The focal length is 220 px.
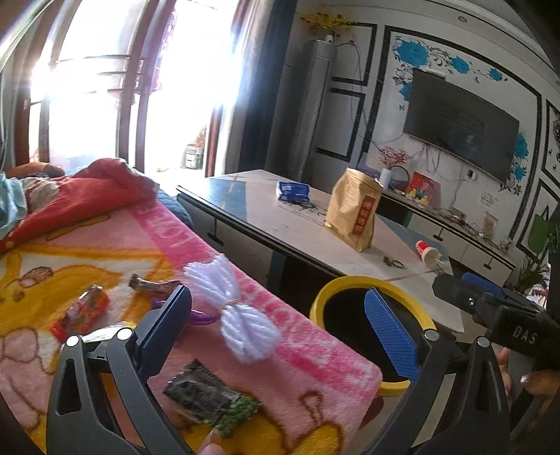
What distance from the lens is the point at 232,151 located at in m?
1.736

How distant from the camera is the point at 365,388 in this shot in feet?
0.565

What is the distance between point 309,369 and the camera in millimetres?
191

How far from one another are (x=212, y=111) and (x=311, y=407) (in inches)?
81.71

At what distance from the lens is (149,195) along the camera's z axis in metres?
0.439

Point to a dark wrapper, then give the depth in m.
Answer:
[207,395], 0.133 m

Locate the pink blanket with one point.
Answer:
(168, 245)

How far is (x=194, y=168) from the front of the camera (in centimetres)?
275.0

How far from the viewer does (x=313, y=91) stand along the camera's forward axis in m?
1.809

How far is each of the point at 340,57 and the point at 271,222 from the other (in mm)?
2294

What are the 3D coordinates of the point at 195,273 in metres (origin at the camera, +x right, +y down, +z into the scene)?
(-0.104, 0.054, 0.250)

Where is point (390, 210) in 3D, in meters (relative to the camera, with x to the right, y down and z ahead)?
(0.971, -0.169, 1.694)

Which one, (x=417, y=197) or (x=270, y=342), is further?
(x=417, y=197)

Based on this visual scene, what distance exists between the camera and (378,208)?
174.8 centimetres

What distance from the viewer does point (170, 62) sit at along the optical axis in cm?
147.8

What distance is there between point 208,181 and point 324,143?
165.3 centimetres

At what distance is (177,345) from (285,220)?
0.673 m

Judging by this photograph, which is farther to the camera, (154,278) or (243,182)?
(243,182)
